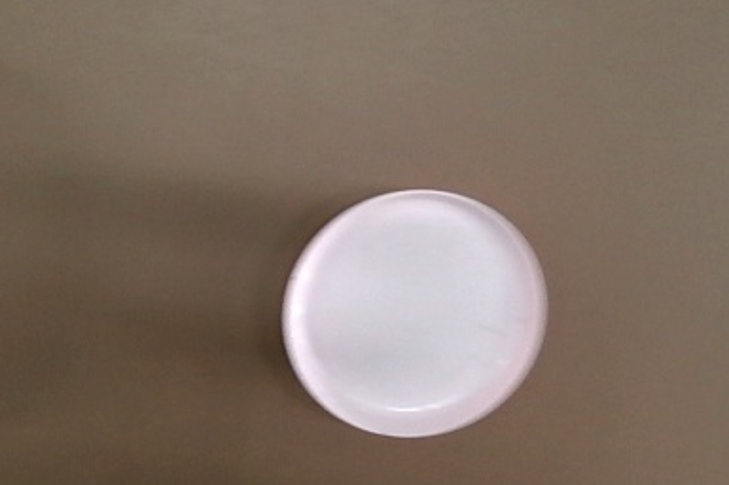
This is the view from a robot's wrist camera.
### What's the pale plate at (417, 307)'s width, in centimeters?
19.2 centimeters.

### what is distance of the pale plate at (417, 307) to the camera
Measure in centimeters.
54.0 centimeters.

